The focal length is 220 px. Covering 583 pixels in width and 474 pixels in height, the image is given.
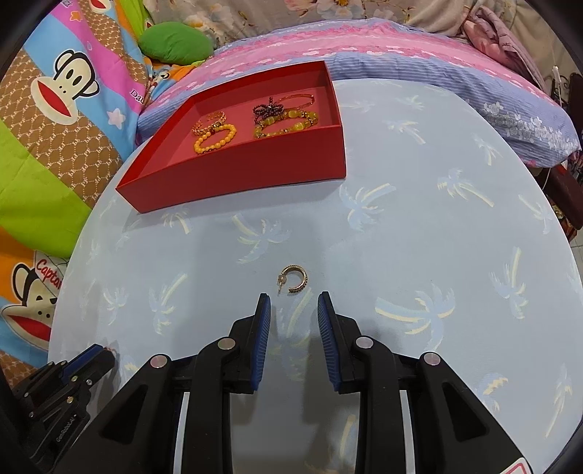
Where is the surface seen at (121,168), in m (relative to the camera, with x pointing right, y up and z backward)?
(-0.358, 0.160, -0.352)

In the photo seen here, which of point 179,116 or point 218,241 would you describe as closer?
point 218,241

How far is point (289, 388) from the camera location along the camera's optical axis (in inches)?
4.28

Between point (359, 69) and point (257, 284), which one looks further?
point (359, 69)

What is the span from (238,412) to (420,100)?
38.8 cm

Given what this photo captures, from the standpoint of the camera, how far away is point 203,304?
148 mm

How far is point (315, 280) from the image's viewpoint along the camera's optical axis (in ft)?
0.46

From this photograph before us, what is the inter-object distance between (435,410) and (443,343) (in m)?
0.07

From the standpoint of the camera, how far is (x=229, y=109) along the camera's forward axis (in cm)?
32.4

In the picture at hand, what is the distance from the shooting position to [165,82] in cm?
50.3

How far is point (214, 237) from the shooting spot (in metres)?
0.18

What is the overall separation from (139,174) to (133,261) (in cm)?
11.0

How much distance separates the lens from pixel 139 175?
0.728 feet

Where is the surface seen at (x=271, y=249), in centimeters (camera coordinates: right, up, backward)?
(-1.5, -0.3, -15.9)

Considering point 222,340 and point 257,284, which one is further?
point 257,284

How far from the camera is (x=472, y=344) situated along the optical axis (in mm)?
92

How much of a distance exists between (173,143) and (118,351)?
0.938ft

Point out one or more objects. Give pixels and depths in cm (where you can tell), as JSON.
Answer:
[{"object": "palm-tree cloth", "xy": [437, 237], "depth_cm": 13.2}, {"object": "dark necklace", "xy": [269, 108]}, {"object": "red tray", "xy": [233, 182], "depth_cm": 18.6}]
